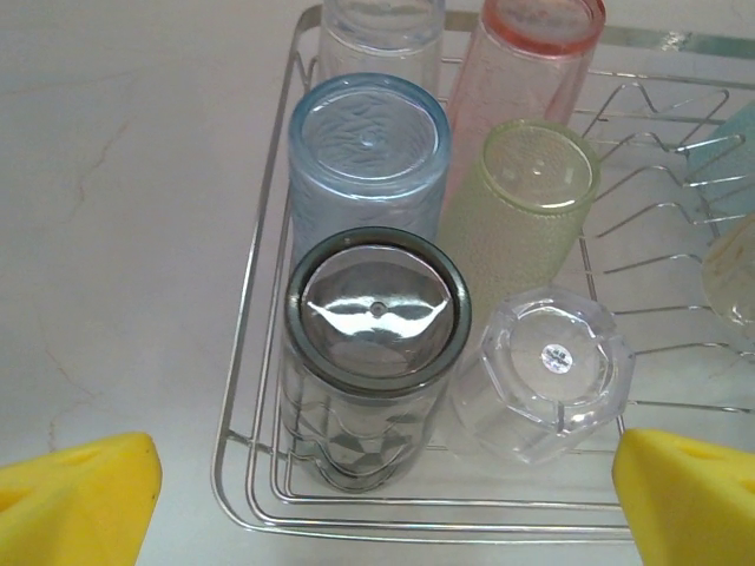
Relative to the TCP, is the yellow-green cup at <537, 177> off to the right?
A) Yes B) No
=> A
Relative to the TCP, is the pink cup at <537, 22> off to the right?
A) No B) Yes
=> B
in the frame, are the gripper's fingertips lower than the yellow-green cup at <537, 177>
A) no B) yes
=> B
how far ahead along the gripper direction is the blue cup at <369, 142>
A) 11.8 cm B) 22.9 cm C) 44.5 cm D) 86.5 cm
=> A
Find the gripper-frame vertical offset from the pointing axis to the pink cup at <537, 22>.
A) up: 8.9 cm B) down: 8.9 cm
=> A
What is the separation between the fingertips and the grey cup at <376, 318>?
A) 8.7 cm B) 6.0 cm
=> B
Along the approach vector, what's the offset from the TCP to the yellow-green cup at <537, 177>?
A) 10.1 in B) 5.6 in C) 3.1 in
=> B
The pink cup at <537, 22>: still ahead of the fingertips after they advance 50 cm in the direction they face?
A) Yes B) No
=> B
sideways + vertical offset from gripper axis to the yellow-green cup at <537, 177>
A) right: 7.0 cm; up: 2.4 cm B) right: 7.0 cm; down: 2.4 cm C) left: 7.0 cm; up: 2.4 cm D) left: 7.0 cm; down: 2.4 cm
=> A
